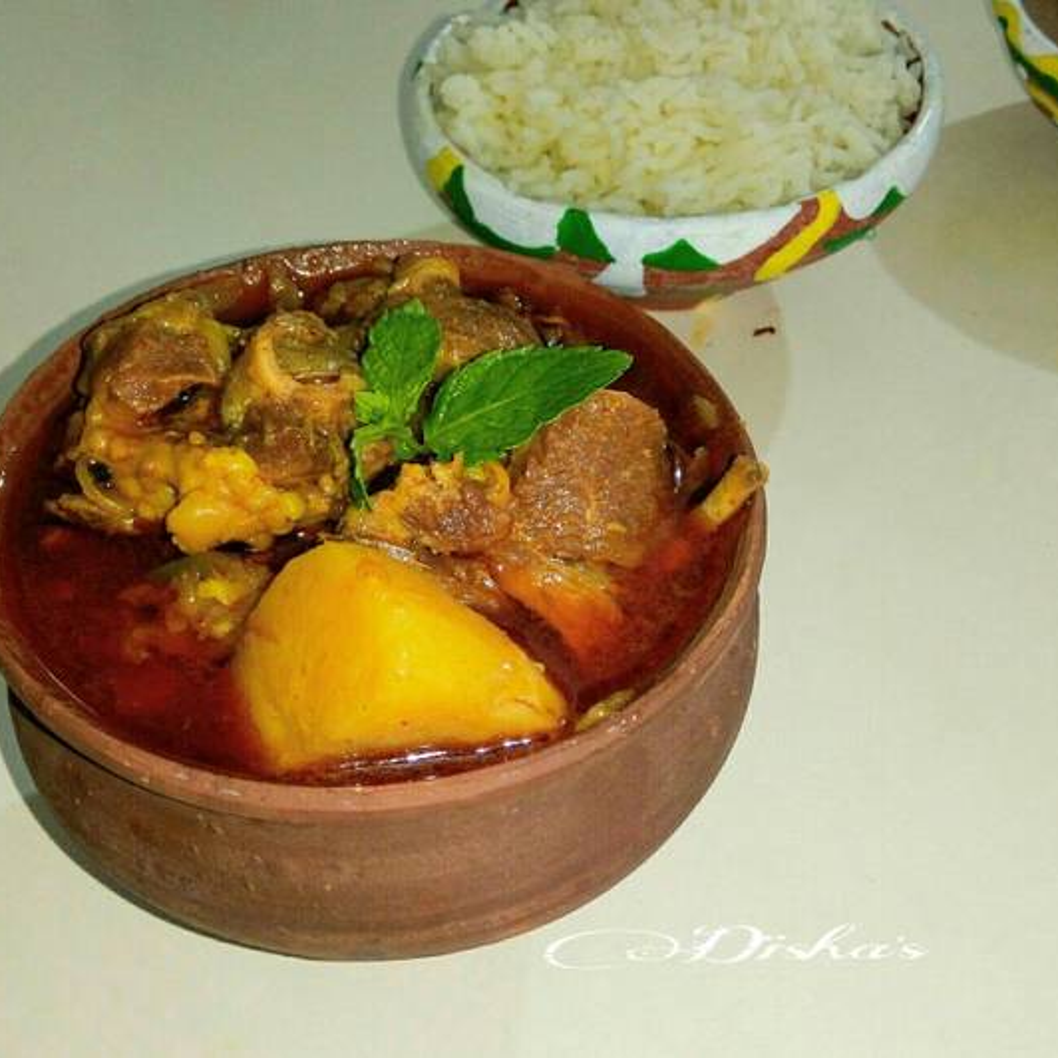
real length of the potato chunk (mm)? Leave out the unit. 68
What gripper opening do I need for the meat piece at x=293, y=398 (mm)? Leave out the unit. 29
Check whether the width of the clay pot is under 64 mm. No.
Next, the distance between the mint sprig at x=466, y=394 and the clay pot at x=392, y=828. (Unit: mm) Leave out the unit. 97
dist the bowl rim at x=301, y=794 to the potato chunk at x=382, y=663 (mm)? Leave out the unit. 31
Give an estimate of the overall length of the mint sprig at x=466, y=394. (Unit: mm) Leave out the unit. 60
